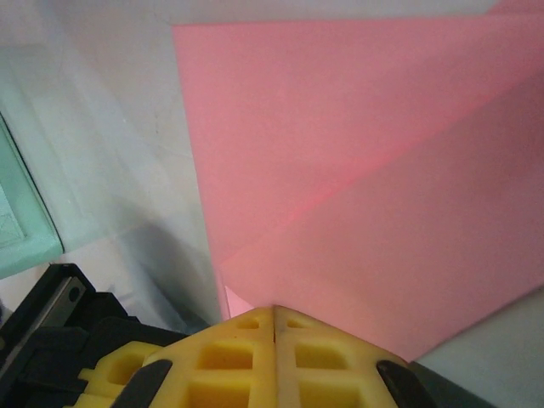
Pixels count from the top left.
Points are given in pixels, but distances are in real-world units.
distance from the point at 351,320 to the point at 198,335 is roughly 3.4 centimeters
From the viewpoint of this photo, the point at 198,335 is 7.4 centimeters away.
The distance from the camera to the point at 235,268 is 10.2 centimeters.
